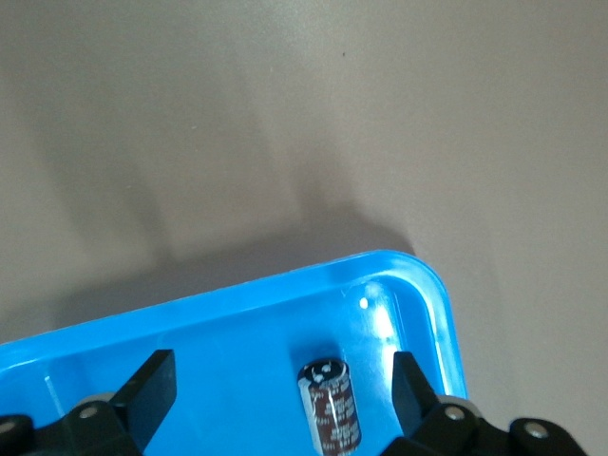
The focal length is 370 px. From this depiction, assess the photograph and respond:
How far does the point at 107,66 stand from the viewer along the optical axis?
7.65 inches

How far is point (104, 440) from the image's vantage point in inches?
3.44

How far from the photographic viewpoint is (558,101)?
202 millimetres

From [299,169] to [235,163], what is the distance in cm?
3.6

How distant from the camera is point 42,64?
193 millimetres

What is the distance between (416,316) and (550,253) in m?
0.094

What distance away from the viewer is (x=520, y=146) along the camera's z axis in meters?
0.206

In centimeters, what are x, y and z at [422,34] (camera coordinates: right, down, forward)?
(6.1, -10.5, 19.5)

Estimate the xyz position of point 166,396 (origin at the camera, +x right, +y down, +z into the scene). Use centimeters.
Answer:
(-5.5, 6.4, 14.3)

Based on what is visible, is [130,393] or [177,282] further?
[177,282]

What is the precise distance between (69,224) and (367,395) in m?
0.204

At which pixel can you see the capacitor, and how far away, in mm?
(332,409), 199 mm

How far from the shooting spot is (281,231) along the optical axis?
21.2 cm

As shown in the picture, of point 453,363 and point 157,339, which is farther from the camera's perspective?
point 157,339

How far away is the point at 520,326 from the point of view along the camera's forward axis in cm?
22.5

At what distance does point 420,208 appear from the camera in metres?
0.211

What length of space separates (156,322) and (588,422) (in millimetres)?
276

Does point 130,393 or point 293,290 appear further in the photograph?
point 293,290
